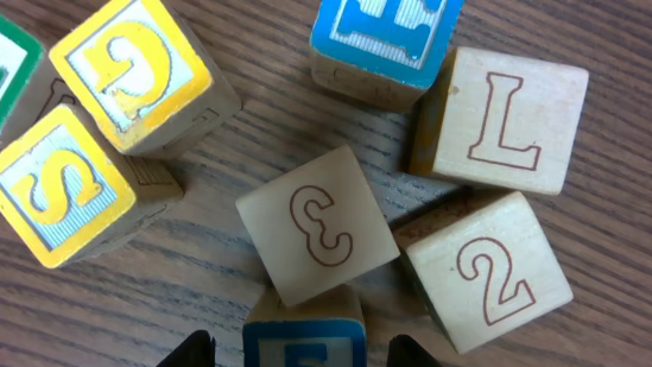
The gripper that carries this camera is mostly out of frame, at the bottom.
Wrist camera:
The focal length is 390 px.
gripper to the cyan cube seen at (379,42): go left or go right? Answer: right
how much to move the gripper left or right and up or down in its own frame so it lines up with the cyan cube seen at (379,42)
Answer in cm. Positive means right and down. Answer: (1.5, -7.0)
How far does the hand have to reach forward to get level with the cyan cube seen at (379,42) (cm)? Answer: 2.3
